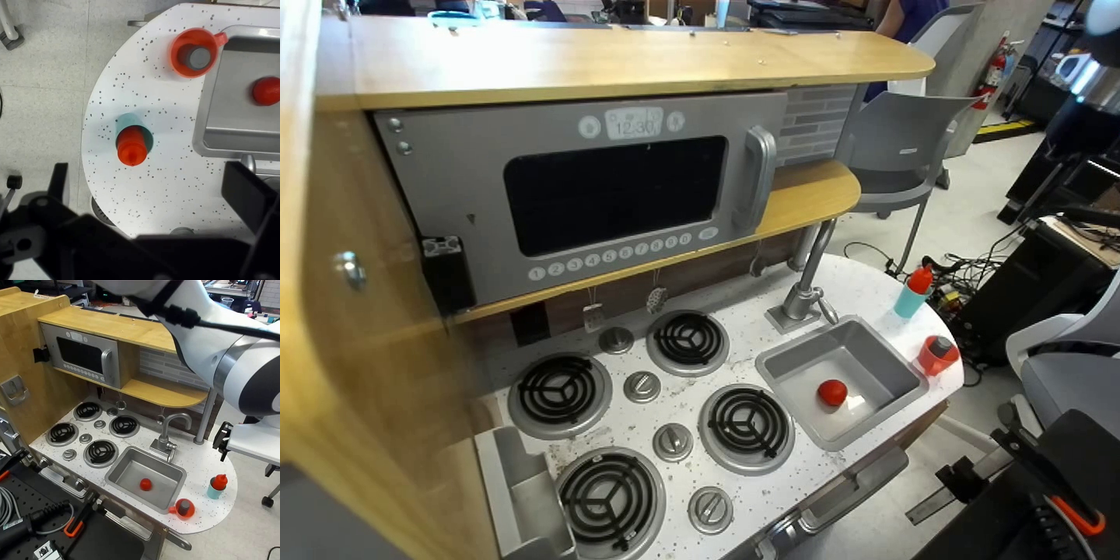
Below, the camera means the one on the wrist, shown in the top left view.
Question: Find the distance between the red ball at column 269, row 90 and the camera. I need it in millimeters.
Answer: 466

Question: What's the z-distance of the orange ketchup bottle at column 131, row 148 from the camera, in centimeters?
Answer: 31.1

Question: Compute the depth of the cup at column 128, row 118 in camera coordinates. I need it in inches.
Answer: 15.4

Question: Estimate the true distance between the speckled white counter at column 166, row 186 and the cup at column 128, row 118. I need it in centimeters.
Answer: 14.1

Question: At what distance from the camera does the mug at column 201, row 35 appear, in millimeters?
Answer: 346

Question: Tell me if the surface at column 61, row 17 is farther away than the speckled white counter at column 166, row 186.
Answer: Yes.

